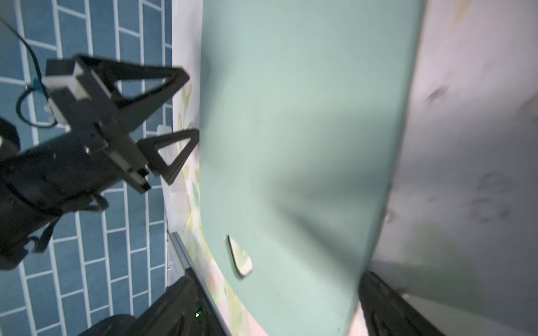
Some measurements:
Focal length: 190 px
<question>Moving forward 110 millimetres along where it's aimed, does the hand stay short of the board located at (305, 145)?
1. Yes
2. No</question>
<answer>2</answer>
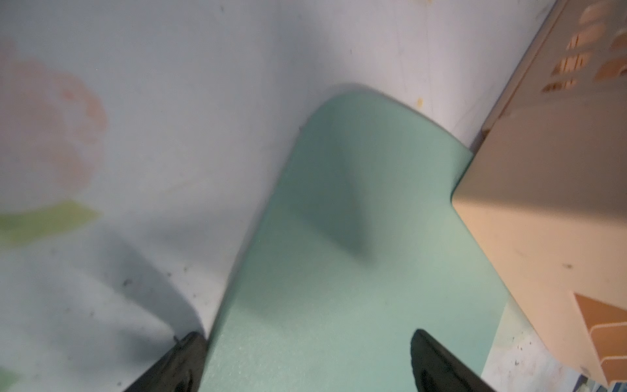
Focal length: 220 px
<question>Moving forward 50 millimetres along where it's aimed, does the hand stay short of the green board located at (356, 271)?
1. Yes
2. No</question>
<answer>2</answer>
